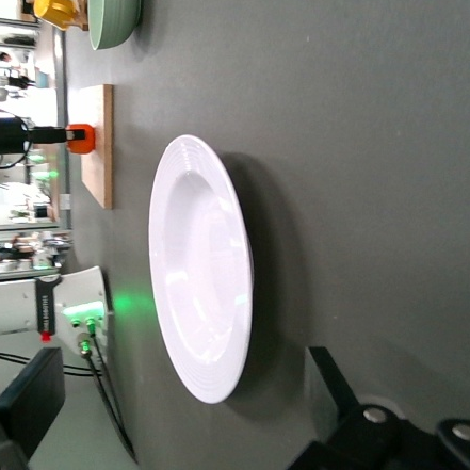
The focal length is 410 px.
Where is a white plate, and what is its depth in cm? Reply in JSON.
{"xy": [198, 248], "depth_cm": 39.0}
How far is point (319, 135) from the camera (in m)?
0.239
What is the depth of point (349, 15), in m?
0.213
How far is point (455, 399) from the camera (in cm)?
16.9
